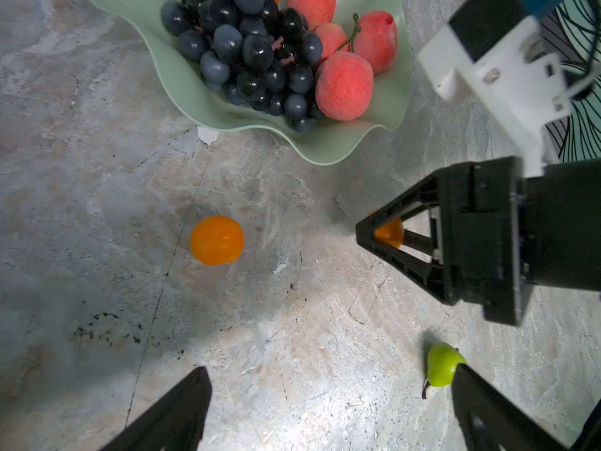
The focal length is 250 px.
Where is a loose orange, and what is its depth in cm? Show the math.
Pixel: (216, 239)
Endpoints: (212, 216), (221, 263)
Size in the image = √((221 − 212)² + (263 − 216)²) = 48 px
Real size ≈ 2.8 cm
Depth = focal length × real size / size in the image = 250 × 2.8 / 48 = 14.6 cm
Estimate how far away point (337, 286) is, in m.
0.214
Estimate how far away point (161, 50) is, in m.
0.133
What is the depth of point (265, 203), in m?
0.203
